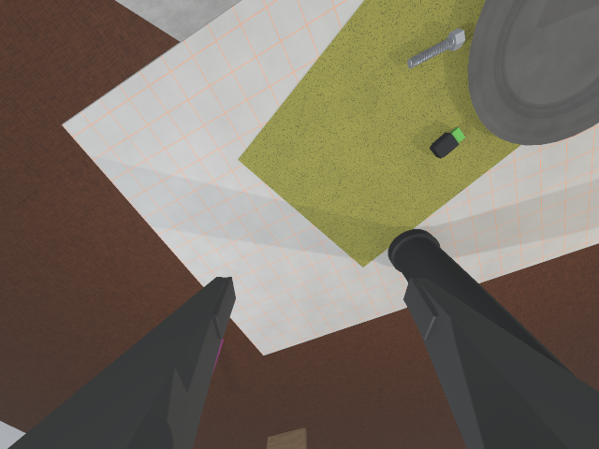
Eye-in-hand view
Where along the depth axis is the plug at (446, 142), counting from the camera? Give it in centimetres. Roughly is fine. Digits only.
33

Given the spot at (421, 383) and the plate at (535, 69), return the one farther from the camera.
spot at (421, 383)

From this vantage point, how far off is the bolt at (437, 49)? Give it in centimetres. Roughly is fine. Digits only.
29

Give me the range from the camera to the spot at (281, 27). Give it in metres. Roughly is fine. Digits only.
0.29

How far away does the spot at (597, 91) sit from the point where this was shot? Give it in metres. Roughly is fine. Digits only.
0.31

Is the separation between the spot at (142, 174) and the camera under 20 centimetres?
no

